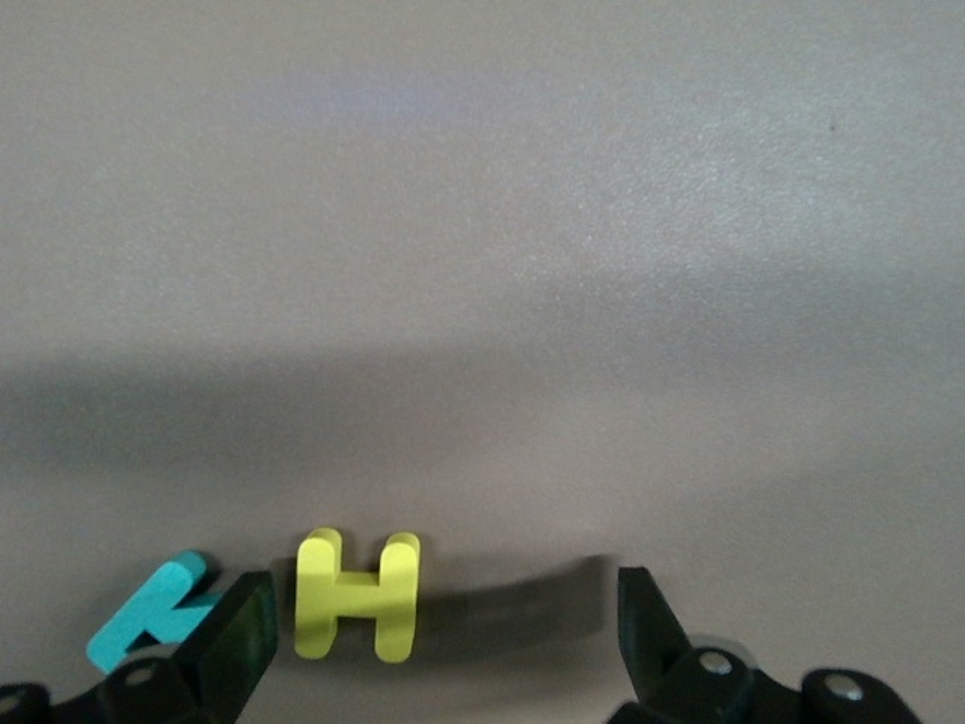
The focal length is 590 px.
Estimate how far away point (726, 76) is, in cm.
14.3
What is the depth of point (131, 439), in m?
0.15
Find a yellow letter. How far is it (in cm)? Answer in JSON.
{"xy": [329, 595], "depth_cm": 14.5}
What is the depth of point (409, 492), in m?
0.15
